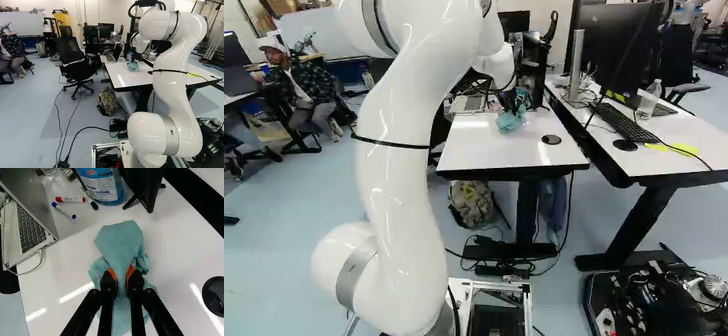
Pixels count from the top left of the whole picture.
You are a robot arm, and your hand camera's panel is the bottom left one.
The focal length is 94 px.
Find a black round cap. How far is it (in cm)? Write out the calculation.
Location: (222, 296)
Endpoints: (222, 276), (222, 317)
Size in pixels = 317 - 276 = 41 px
Physical size ≈ 9.0 cm
Depth = focal length × physical size / size in pixels = 94 × 9.0 / 41 = 20.6 cm
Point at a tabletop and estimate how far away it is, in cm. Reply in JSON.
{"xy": [177, 271], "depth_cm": 23.9}
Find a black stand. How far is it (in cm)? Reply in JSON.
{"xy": [142, 176], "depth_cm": 18.9}
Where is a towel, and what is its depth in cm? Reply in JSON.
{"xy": [120, 245], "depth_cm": 14.8}
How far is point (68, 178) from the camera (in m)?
0.382
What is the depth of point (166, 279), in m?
0.239
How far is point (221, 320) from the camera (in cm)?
19.9
